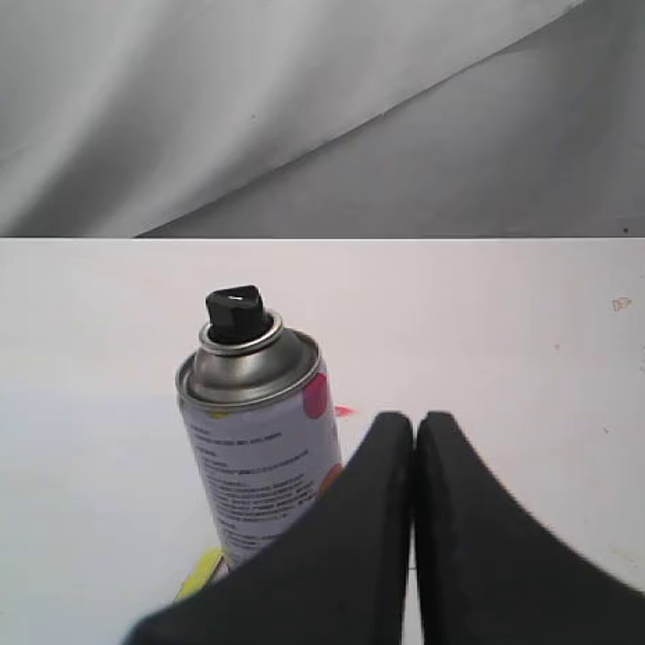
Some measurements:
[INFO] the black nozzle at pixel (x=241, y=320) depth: 0.261 meters
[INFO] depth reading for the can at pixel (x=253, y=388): 0.259 meters
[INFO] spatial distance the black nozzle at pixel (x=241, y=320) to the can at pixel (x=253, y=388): 0.026 meters
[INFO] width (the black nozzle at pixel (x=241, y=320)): 0.021 meters
